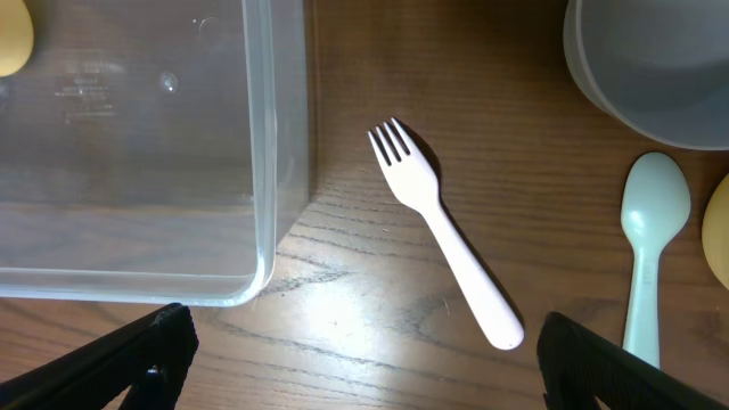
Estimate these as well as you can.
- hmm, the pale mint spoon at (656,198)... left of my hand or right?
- right
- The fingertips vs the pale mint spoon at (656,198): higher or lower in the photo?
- lower
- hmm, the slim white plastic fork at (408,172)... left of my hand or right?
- right
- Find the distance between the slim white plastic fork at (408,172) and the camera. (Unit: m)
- 0.212 m
